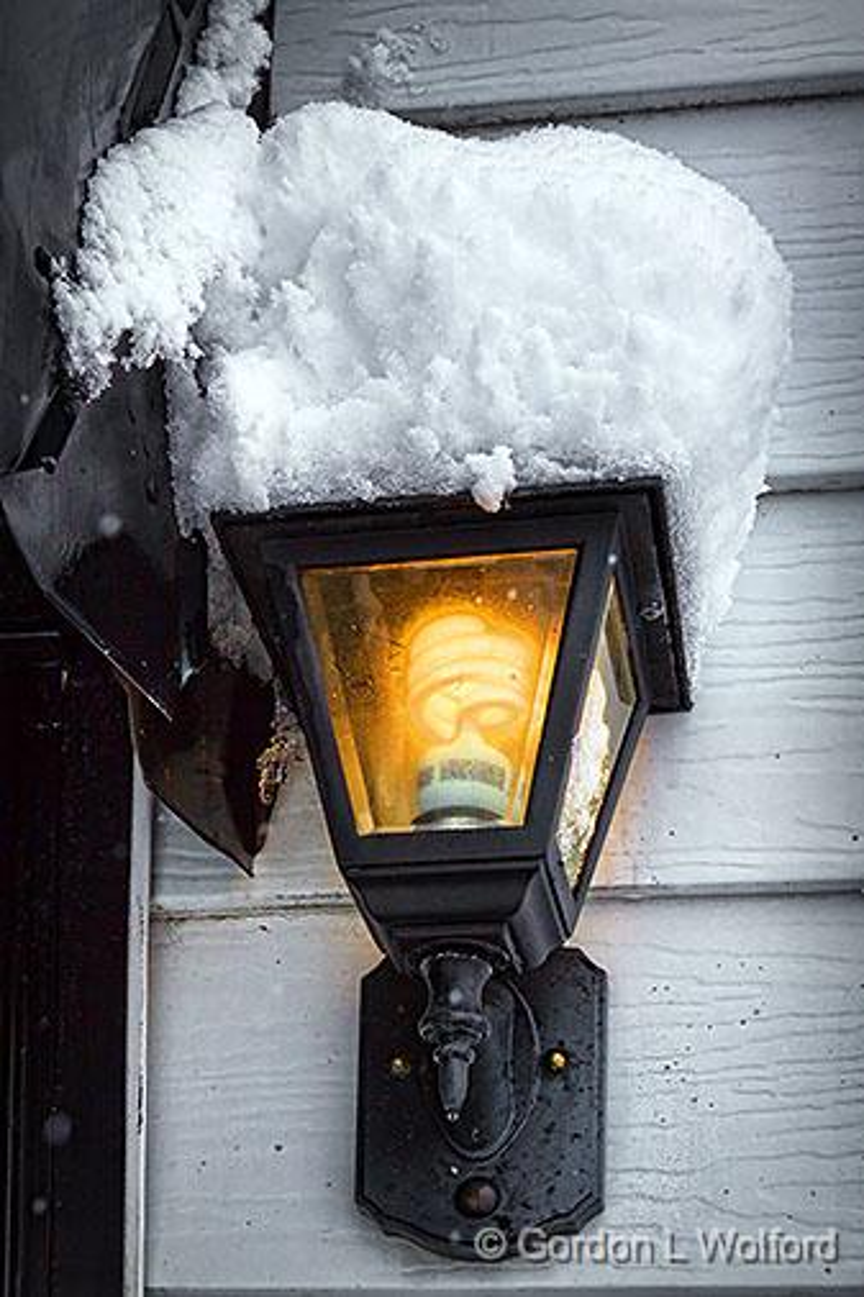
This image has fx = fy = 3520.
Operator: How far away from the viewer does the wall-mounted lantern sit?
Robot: 1.19 m
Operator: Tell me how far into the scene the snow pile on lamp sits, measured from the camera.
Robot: 1.23 m
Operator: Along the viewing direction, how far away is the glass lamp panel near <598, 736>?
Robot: 1.26 m
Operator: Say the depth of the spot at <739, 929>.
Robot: 1.32 m
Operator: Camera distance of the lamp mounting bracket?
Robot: 1.30 m
